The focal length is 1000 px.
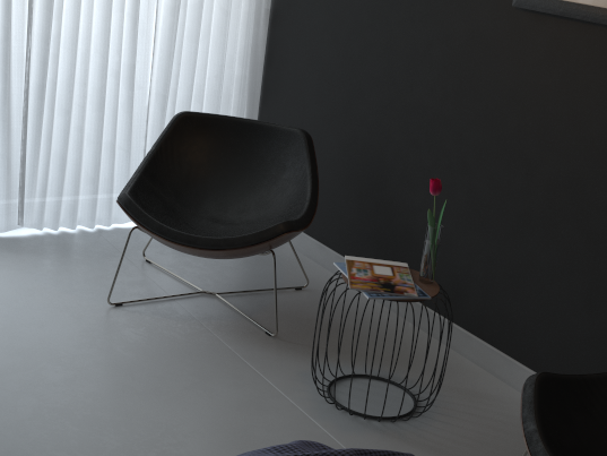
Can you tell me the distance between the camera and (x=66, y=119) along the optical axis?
14.7ft

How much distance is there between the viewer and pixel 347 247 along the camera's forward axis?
453cm

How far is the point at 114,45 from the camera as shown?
14.8 ft

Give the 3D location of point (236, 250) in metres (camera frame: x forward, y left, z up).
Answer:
(3.72, 0.25, -0.08)

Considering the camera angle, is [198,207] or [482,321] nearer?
[482,321]

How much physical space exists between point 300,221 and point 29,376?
118 centimetres

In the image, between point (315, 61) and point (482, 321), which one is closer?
point (482, 321)

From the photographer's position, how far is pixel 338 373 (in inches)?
144

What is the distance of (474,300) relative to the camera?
3885mm

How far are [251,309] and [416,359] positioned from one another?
700 mm

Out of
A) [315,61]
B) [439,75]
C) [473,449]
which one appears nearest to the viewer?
[473,449]

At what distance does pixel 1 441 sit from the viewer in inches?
114

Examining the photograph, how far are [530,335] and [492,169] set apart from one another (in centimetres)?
62

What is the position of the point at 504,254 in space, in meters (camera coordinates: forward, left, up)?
(3.73, -0.73, -0.09)

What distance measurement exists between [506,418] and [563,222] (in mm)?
694

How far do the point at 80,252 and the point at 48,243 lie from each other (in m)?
0.18

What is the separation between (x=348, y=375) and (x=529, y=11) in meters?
1.43

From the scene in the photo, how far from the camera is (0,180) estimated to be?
4.41 m

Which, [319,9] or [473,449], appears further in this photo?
[319,9]

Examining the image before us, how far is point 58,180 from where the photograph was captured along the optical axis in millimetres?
4562

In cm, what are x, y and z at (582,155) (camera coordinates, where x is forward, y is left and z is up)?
(340, -92, 24)

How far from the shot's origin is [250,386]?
11.4 ft

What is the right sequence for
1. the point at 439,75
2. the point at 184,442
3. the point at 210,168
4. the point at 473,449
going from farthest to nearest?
the point at 210,168
the point at 439,75
the point at 473,449
the point at 184,442
